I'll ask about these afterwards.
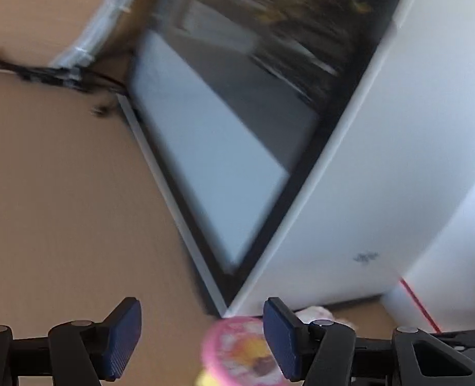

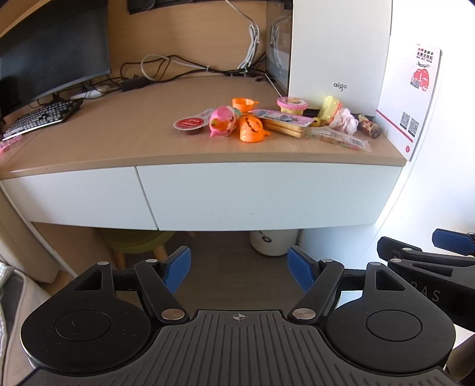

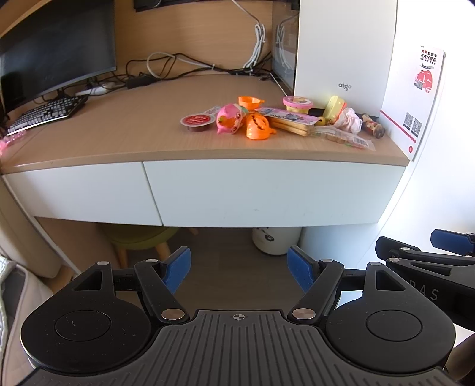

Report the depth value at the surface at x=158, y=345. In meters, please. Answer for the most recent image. 0.046 metres
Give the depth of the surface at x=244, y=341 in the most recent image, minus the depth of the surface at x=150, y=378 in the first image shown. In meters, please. -0.176 metres
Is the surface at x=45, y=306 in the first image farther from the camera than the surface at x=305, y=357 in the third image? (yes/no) Yes
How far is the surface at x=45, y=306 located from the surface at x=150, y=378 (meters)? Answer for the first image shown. 0.088 metres
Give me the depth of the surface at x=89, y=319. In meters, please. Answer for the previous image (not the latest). 0.050 metres
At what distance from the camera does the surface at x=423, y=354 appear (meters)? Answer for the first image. 0.081 metres
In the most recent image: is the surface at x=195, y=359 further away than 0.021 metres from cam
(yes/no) Yes
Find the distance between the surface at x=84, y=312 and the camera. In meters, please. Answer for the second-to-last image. 0.052 metres
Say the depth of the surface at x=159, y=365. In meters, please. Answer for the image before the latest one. 0.040 metres
